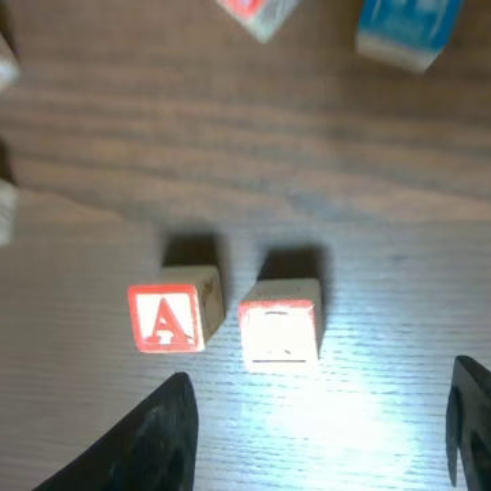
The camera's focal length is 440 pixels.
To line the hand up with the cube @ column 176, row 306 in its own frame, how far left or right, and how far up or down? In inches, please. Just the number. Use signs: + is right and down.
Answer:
(-2.2, 1.0)
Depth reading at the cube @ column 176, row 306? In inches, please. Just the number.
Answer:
7.0
